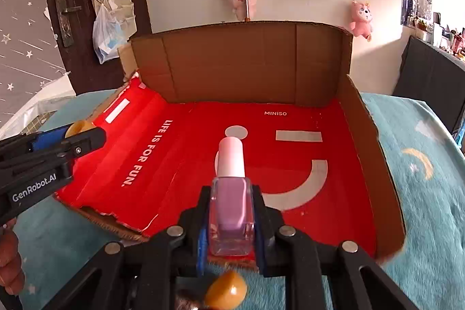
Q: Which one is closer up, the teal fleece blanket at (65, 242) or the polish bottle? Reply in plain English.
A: The polish bottle is nearer the lens.
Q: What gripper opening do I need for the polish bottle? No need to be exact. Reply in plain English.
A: It measures about 2 centimetres.
